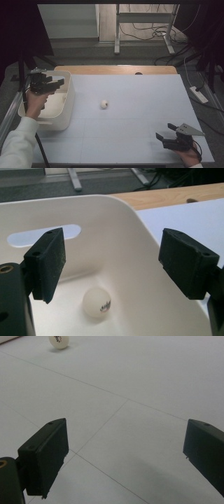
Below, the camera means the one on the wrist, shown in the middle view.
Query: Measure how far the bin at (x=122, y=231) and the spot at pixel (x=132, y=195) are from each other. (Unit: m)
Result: That's roughly 0.323 meters.
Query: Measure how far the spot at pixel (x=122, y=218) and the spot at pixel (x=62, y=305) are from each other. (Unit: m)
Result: That's roughly 0.158 meters.
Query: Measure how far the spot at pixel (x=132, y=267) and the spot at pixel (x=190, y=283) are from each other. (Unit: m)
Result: That's roughly 0.100 meters.
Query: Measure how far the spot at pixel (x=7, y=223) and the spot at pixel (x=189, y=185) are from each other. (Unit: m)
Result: That's roughly 1.676 meters.
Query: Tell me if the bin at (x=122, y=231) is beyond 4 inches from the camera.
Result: Yep
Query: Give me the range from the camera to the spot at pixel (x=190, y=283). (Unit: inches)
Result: Estimated at 3.4 inches.
